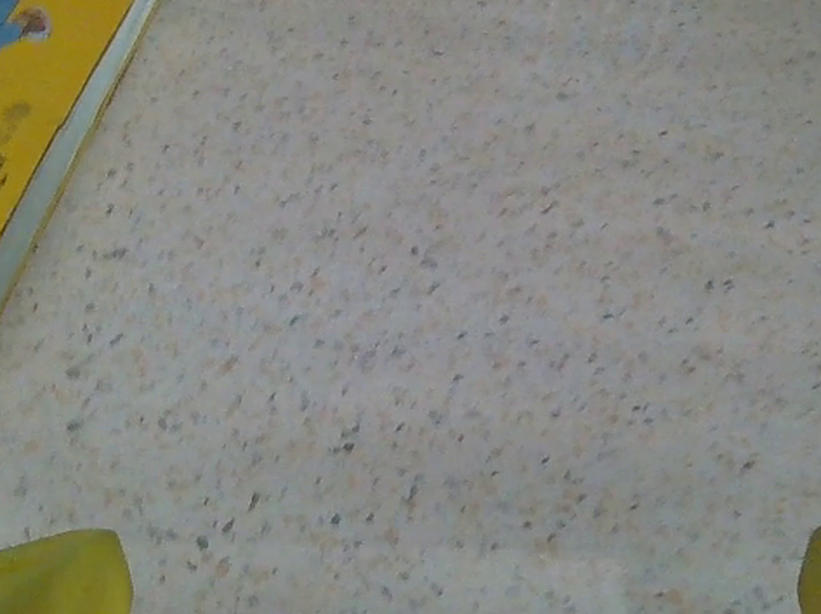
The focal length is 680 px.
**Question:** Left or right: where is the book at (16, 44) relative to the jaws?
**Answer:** left

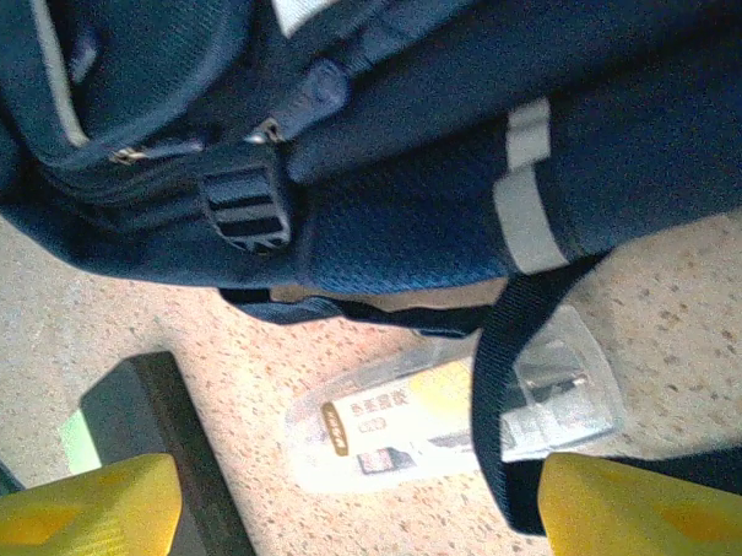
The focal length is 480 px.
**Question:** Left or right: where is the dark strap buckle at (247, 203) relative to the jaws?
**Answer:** left

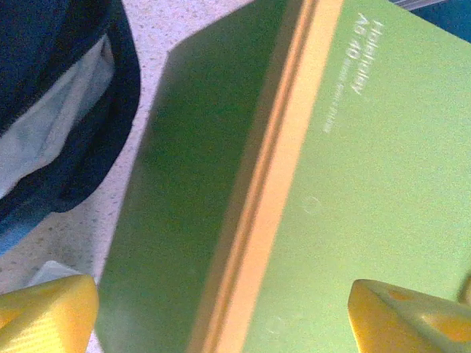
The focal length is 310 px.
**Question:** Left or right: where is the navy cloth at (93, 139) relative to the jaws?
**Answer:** left

